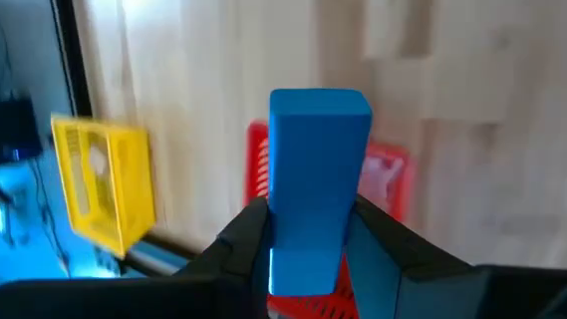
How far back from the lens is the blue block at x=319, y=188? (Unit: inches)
Close to 3 inches.
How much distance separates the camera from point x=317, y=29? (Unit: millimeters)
About 241 millimeters from the camera.
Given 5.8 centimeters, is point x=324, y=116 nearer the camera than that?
nope
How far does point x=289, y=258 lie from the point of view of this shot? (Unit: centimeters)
Maybe 10 centimeters.
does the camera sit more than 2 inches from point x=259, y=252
yep
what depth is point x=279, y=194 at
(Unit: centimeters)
The camera is 9 centimeters from point x=279, y=194.
